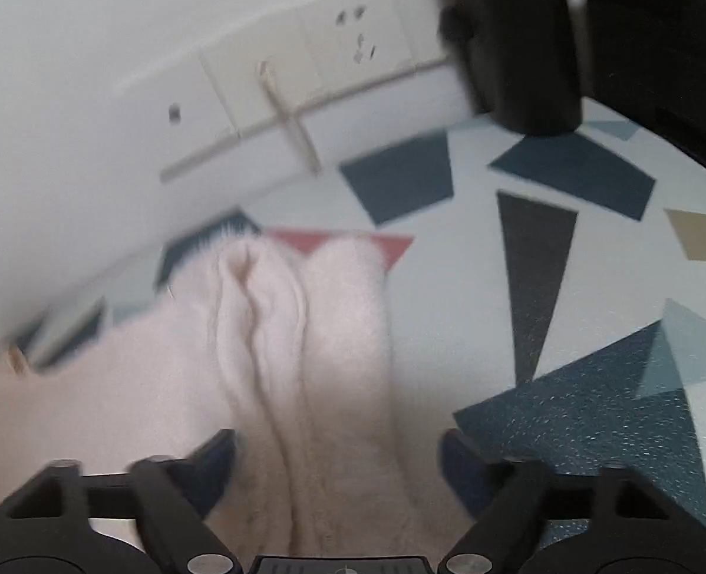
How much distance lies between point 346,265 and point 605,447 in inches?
6.24

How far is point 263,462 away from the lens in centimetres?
16.8

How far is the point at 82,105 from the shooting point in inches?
12.33

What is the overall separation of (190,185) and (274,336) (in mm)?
241

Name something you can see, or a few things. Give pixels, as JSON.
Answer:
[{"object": "pale cable", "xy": [291, 122]}]

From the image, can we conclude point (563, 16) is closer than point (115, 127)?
Yes

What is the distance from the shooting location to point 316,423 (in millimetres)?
178

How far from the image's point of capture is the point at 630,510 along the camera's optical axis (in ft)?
0.224

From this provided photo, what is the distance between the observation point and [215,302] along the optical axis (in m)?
0.211

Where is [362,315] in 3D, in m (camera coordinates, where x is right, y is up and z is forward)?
(0.004, -0.014, 0.214)

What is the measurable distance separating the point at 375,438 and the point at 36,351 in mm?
375

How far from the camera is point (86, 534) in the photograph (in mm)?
54

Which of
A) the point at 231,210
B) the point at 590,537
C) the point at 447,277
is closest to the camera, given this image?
the point at 590,537

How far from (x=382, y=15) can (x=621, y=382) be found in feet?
1.092

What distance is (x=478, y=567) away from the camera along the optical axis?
5.4cm

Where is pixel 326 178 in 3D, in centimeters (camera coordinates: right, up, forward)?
(-2.3, 9.6, 38.6)

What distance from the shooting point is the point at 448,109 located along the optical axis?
395 mm
